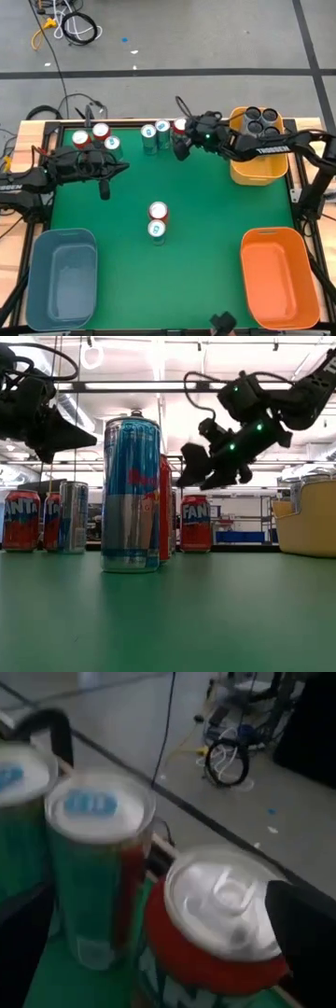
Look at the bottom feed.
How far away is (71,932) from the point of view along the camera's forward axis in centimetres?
18.6

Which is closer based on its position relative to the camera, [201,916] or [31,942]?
[31,942]

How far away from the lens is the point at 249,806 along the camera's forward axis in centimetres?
187.8

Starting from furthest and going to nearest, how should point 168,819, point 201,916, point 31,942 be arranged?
point 168,819, point 201,916, point 31,942

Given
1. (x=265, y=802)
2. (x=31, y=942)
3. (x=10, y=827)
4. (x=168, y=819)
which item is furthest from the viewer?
(x=265, y=802)

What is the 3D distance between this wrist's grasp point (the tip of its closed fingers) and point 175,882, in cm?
2.0

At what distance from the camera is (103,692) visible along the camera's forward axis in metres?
2.972

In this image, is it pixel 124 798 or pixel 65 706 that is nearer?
pixel 124 798

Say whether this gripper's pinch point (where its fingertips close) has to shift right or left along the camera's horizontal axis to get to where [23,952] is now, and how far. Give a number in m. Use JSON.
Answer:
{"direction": "left", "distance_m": 0.035}

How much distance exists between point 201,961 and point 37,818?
10.0cm

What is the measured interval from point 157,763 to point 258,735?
0.903 m

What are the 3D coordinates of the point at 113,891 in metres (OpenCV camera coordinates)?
(-0.027, 0.026, 0.150)

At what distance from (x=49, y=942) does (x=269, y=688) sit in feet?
10.704

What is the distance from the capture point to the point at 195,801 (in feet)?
6.063

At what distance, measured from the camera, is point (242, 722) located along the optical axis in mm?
2710

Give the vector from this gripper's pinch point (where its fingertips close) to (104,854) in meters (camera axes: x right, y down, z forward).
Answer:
(-0.022, -0.013, 0.023)

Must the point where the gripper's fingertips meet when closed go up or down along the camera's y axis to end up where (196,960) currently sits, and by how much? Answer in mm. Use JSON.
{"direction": "down", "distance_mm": 24}

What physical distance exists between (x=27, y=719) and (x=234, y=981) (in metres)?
0.414

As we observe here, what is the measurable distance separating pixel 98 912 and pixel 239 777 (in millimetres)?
1893

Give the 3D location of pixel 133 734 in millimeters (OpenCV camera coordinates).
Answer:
(-270, -831, 2386)

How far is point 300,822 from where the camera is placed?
1.836 metres

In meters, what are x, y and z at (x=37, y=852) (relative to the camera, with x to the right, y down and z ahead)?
(-0.071, 0.007, 0.159)

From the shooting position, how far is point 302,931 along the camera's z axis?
92mm

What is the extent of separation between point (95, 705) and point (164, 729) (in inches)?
28.78

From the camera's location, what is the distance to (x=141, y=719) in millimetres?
2600

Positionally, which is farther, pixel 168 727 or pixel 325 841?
pixel 168 727

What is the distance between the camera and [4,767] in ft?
0.497
